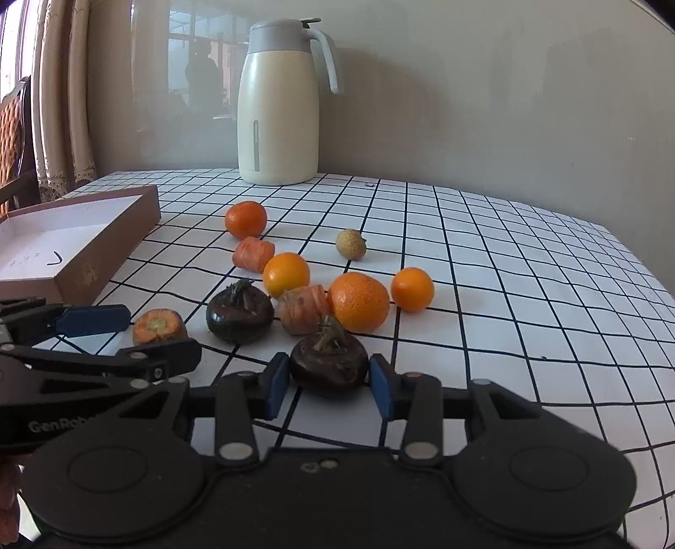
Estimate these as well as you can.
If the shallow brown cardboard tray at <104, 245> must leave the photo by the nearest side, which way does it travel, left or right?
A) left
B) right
A
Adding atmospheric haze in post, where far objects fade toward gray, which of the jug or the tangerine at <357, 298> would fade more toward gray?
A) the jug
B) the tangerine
A
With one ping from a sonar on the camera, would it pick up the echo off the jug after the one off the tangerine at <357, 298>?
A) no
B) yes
B
